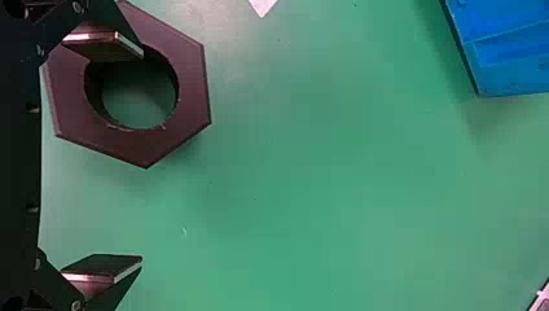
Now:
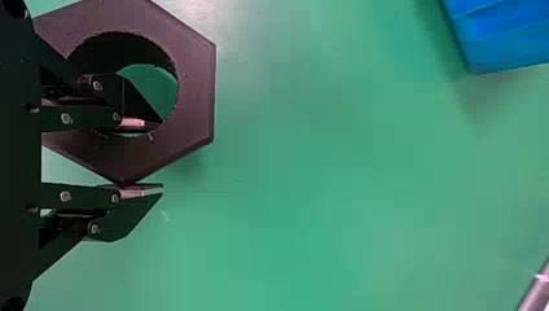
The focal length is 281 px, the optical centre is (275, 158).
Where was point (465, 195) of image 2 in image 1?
[468, 212]
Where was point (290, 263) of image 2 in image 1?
[300, 276]
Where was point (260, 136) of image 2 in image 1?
[277, 155]
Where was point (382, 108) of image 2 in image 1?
[393, 129]
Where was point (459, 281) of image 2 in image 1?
[459, 296]
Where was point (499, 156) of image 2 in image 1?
[503, 175]
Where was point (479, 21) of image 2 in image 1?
[490, 49]
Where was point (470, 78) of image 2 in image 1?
[478, 100]
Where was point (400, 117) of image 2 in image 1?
[409, 137]
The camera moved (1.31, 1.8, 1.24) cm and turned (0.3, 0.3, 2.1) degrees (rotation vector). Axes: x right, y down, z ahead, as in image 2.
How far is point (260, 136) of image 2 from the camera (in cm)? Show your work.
Match in image 1: (277, 155)
Lens distortion: small
With the camera's turn undone = (277, 155) rotated by (-0.3, -0.3, -2.1) degrees = (275, 156)
Disparity in y = 156 - 136 = 20 px
Pixels from centre = 156 - 158 = -2 px
Depth = (focal length * move down - pixels from centre * move ahead) / disparity = (281 * 1.8 - (-2) * 1.24) / 20 = (505.8 - (-2.48)) / 20 = 508.28 / 20 = 25.4 cm
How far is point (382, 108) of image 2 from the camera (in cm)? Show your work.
Match in image 1: (393, 129)
Lens distortion: small
With the camera's turn undone = (393, 129) rotated by (-0.3, -0.3, -2.1) degrees = (390, 126)
Disparity in y = 126 - 108 = 18 px
Pixels from centre = 126 - 158 = -32 px
Depth = (focal length * move down - pixels from centre * move ahead) / disparity = (281 * 1.8 - (-32) * 1.24) / 18 = (505.8 - (-39.68)) / 18 = 545.48 / 18 = 30.3 cm
